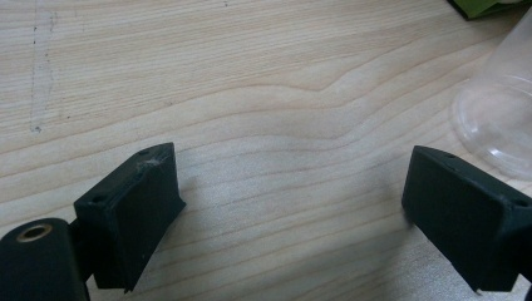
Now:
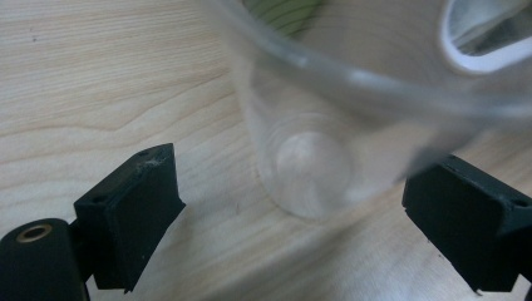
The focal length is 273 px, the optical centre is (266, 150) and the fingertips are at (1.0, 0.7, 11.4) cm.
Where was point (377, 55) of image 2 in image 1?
out of view
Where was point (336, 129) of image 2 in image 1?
out of view
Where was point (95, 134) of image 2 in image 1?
[302, 94]
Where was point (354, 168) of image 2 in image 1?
out of view
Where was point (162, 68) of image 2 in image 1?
[351, 32]
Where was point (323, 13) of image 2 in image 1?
out of view
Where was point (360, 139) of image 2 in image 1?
out of view
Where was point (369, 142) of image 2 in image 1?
out of view
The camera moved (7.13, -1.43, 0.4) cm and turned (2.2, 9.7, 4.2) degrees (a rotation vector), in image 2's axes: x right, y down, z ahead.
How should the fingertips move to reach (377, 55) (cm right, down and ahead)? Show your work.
In image 1: out of view, so can't triangulate
Depth by eye ≈ 15.3 cm
Right of the camera = (x − centre x) × depth ÷ focal length = (377 − 266) × 15.3 ÷ 273 = 6.2 cm
Down from the camera = (y − centre y) × depth ÷ focal length = (55 − 150) × 15.3 ÷ 273 = -5.3 cm
Offset = (right, down, depth) − fingertips = (6.2, -5.3, 15.3) − (1.0, 0.7, 11.4) = (5.2, -6.0, 3.9) cm
Between the fingers? no
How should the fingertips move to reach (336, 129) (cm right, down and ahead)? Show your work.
In image 1: out of view, so can't triangulate
Depth by eye ≈ 11.5 cm
Right of the camera = (x − centre x) × depth ÷ focal length = (336 − 266) × 11.5 ÷ 273 = 2.9 cm
Down from the camera = (y − centre y) × depth ÷ focal length = (129 − 150) × 11.5 ÷ 273 = -0.9 cm
Offset = (right, down, depth) − fingertips = (2.9, -0.9, 11.5) − (1.0, 0.7, 11.4) = (1.9, -1.6, 0.1) cm
Between the fingers? maybe
